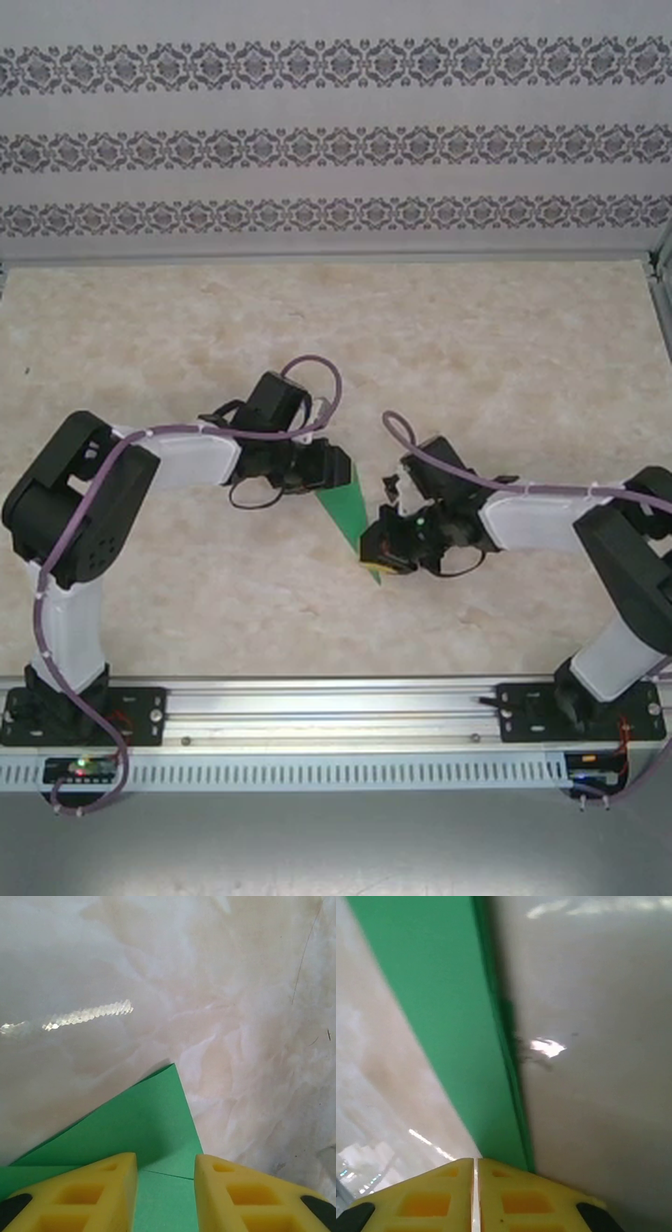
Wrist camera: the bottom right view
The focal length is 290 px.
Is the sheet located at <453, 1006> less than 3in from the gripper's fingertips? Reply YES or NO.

YES

